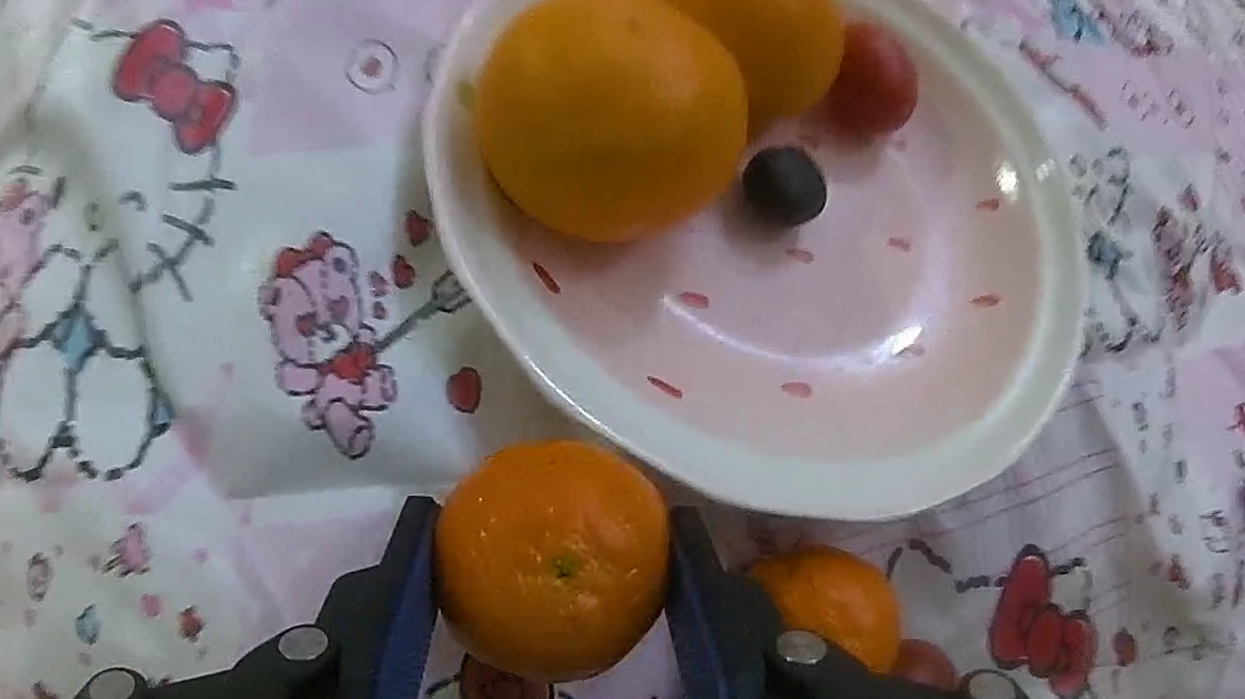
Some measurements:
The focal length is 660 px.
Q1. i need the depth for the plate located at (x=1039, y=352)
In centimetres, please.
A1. The camera is 14.9 cm from the plate located at (x=1039, y=352).

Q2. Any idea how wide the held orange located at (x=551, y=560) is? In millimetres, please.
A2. roughly 38 mm

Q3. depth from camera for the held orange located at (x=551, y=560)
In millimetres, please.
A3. The depth is 96 mm.

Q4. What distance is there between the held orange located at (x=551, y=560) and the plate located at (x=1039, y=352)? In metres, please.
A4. They're about 0.151 m apart.

